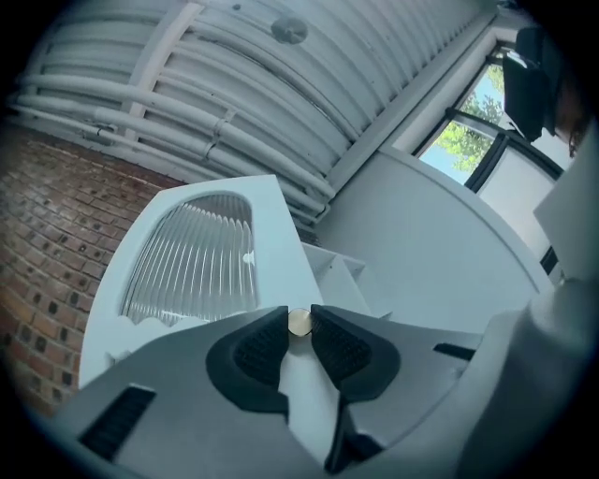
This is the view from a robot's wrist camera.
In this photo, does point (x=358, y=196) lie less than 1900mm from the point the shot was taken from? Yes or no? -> yes
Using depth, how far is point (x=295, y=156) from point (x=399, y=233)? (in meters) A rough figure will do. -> 1.20m
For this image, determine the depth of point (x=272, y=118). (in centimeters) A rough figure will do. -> 103cm
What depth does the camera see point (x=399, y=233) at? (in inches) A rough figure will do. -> 36in
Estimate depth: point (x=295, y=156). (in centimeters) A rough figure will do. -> 135cm
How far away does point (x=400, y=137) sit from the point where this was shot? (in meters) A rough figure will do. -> 1.07m
